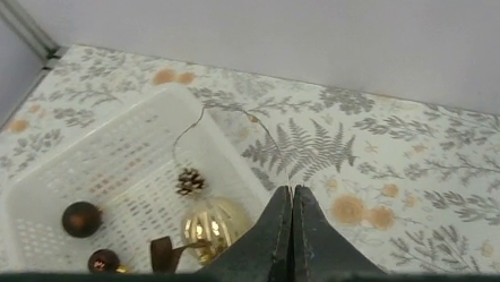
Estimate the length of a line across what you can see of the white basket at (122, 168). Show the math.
Physical size ≈ 25.8 cm
Edge pixels: (18, 266), (227, 141)
Apparent size = sqrt((227 - 18)^2 + (266 - 141)^2) = 244 px
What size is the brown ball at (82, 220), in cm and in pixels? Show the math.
Physical size ≈ 4.4 cm
Edge pixels: (82, 202), (82, 237)
Apparent size = 237 - 202 = 35 px
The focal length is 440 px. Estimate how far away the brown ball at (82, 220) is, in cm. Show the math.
Distance = focal length * physical size / apparent size = 440 * 4.4 / 35 = 55.3 cm
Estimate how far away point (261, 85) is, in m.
0.68
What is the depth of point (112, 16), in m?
0.70
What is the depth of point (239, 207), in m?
0.51
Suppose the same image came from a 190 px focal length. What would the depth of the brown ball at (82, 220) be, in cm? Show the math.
Distance = focal length * physical size / apparent size = 190 * 4.4 / 35 = 23.9 cm
